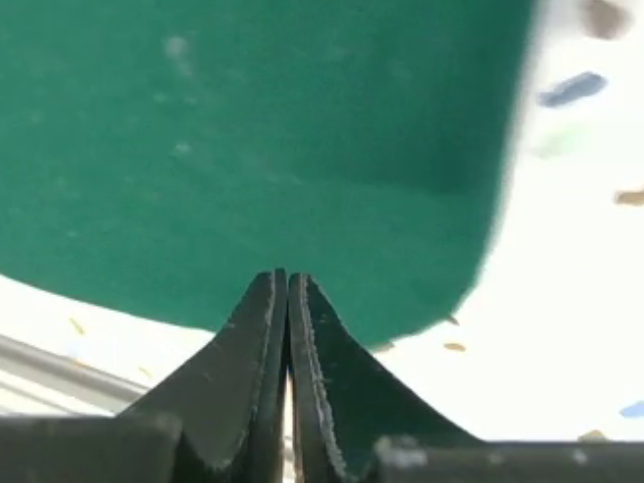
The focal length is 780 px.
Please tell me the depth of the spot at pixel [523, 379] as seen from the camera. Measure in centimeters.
~26.3 centimetres.

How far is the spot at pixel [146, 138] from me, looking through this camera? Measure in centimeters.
~21.9 centimetres.

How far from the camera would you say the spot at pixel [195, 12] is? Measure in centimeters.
~19.1 centimetres.

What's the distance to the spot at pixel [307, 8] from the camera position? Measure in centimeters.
~18.2 centimetres.

